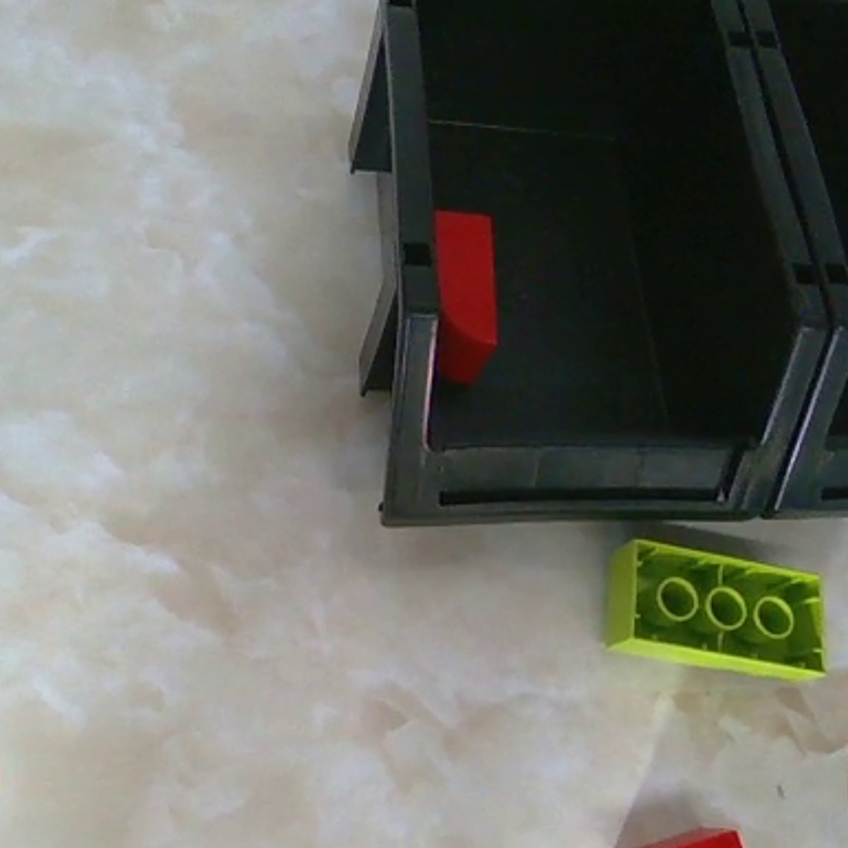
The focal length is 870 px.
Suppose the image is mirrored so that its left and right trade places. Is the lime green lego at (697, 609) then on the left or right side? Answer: Left.
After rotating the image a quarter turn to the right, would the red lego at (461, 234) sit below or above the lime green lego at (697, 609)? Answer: Above.
